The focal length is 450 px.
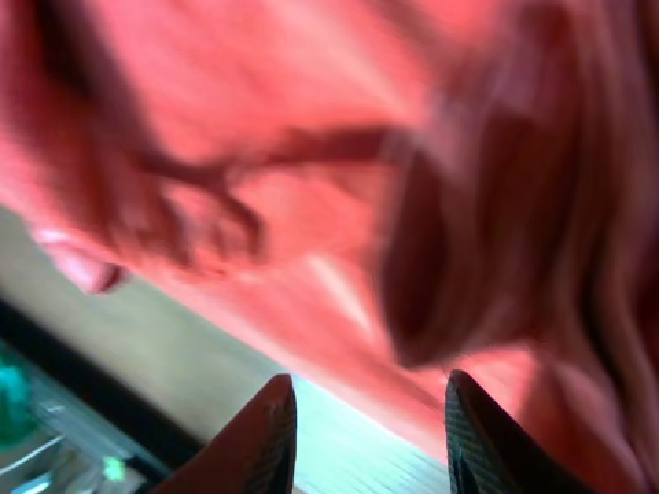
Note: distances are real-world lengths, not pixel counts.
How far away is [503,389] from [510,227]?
57mm

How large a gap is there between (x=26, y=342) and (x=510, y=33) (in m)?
0.300

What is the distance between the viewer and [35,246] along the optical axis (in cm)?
23.2

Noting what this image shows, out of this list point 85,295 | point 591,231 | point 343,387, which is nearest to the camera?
point 591,231

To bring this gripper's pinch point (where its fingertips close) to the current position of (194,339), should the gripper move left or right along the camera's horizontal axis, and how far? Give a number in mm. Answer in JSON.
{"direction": "left", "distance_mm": 68}

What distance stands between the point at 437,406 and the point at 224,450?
0.100 metres

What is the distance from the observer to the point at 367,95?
0.326 ft

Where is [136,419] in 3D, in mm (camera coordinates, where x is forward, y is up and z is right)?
(253, -94, -105)

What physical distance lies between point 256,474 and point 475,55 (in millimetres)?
82

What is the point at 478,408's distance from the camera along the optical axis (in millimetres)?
76

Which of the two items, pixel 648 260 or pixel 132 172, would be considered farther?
pixel 132 172

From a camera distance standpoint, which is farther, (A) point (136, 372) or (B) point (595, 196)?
(A) point (136, 372)

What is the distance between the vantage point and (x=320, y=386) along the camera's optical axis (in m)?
0.174

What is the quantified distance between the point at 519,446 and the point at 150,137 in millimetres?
112

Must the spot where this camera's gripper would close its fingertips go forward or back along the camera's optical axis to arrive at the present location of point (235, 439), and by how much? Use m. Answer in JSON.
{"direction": "back", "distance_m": 0.027}

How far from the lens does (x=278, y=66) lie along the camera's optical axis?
0.106 metres

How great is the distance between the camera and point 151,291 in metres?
0.203

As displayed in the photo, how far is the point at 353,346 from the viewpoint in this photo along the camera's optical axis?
150 millimetres

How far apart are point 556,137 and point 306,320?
0.100 meters

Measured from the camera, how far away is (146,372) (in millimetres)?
238

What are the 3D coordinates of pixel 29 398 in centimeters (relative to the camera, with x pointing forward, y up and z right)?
(28.6, -9.2, -18.1)

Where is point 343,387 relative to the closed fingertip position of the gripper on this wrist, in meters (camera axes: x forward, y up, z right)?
(0.071, -0.018, -0.002)

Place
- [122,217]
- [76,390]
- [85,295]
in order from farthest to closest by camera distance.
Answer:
1. [76,390]
2. [85,295]
3. [122,217]

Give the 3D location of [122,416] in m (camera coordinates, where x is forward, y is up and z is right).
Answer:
(0.253, -0.093, -0.112)

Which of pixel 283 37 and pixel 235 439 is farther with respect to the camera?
pixel 283 37

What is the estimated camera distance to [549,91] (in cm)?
7.9

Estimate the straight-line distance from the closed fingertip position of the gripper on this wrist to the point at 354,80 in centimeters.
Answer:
7.2
